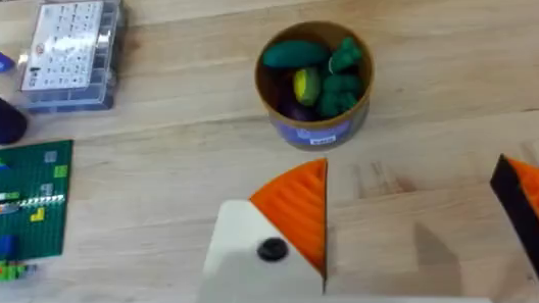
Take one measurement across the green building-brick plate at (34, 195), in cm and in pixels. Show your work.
Actual size ~ 13.6 cm
Edge pixels: (33, 145), (33, 257)
Size in pixels = 257 - 145 = 112 px
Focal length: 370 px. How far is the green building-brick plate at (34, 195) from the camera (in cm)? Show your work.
Depth = focal length * actual size / size in pixels = 370 * 13.6 / 112 = 44.9 cm
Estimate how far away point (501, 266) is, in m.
0.40
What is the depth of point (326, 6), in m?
0.48
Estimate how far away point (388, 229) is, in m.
0.41
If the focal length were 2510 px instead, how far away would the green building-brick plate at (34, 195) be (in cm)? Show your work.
Depth = focal length * actual size / size in pixels = 2510 * 13.6 / 112 = 304.8 cm
